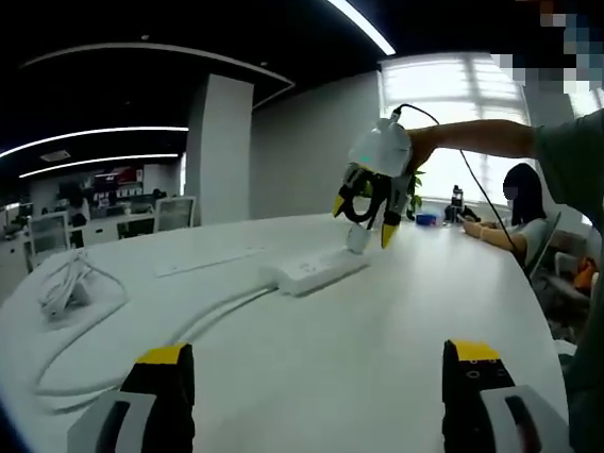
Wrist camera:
What depth would a depth sensor at the camera report for the point at (448, 405)?
A. 5.0 cm
B. 2.5 cm
A.
So how far away from us is the point at (332, 259) in this picture?
A. 66.3 cm
B. 223.7 cm
C. 36.1 cm
D. 121.7 cm
C.
How far from the point at (348, 145) is the point at (408, 309)?
A. 261.9 cm
B. 426.0 cm
C. 692.9 cm
A.
Let me know the depth of the point at (373, 106).
A. 228.6 cm
B. 135.6 cm
C. 385.4 cm
A.
